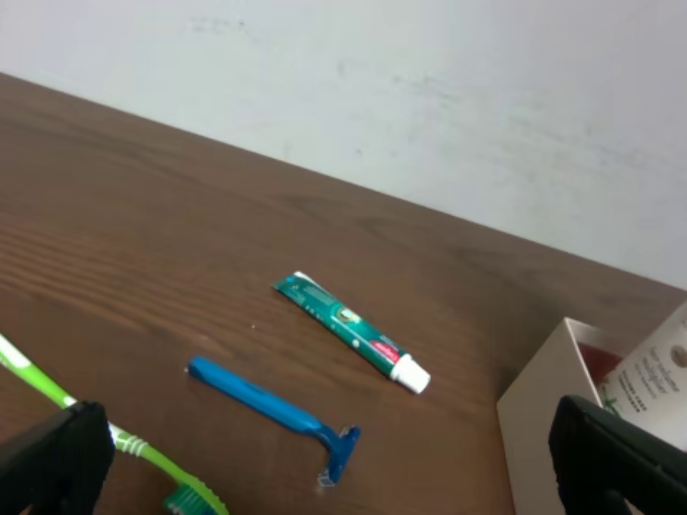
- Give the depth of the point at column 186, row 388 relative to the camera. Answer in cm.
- About 28.4 cm
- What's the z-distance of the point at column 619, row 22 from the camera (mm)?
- About 507 mm
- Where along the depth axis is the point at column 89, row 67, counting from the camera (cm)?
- About 55.7 cm
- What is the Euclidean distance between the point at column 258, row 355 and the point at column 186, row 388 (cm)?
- About 5.7 cm
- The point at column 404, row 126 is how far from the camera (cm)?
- About 57.9 cm
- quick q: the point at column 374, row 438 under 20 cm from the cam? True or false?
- False
